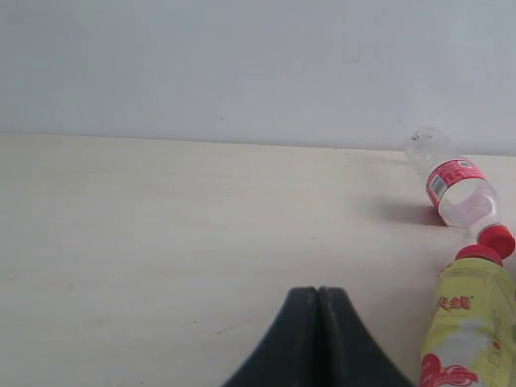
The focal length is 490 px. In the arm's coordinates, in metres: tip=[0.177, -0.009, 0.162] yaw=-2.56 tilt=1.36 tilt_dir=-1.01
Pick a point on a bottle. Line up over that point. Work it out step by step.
Bottle: at (469, 357)
Spot straight below the gripper: below the picture
Offset right in the picture ≈ 0.105 m
Offset up in the picture ≈ 0.116 m
Picture right, in the arm's axes = (cos(yaw), sin(yaw)) = (cos(-2.56), sin(-2.56)) = (-0.836, -0.549)
Picture up, in the arm's axes = (-sin(yaw), cos(yaw)) = (0.549, -0.836)
Move = offset right × picture right + offset up × picture up = 0.105 × (-0.836, -0.549) + 0.116 × (0.549, -0.836) = (-0.024, -0.155) m
Goal = tip + move = (0.177, -0.009) + (-0.024, -0.155) = (0.153, -0.164) m
Length of the move = √((-0.024)² + (-0.155)²) = 0.157 m
Already lined up (within 0.02 m)? 0.157 ≥ 0.02, so no
